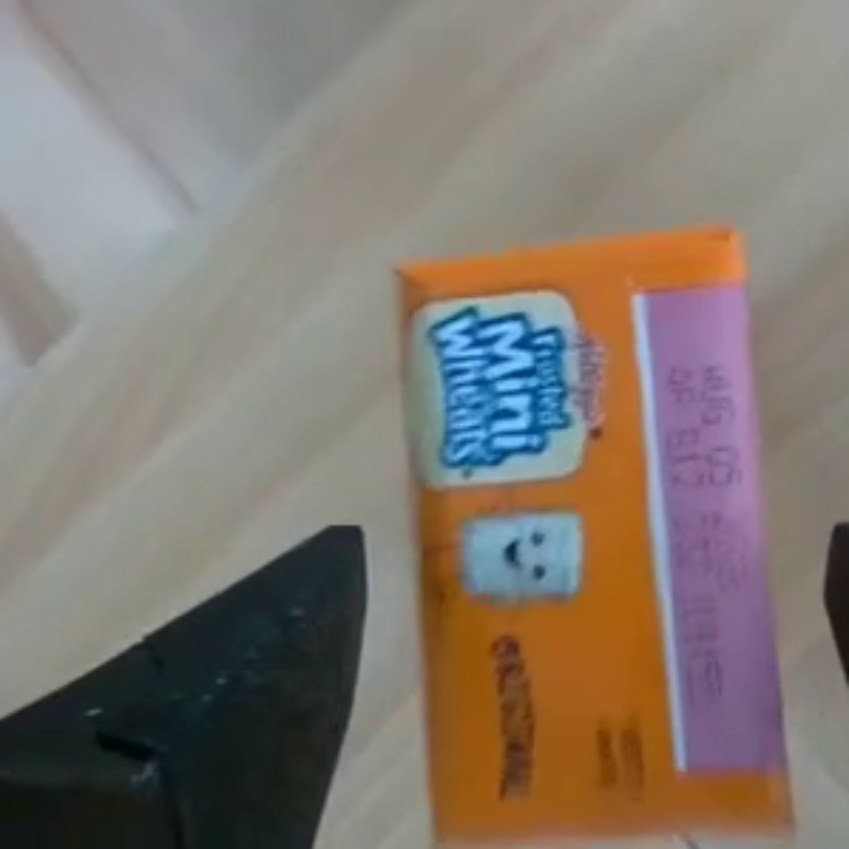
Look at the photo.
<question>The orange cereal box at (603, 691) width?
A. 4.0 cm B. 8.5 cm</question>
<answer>A</answer>
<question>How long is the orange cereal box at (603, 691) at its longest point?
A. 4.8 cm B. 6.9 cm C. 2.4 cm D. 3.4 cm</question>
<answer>B</answer>
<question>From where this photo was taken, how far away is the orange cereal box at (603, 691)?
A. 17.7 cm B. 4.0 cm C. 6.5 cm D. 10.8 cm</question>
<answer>D</answer>
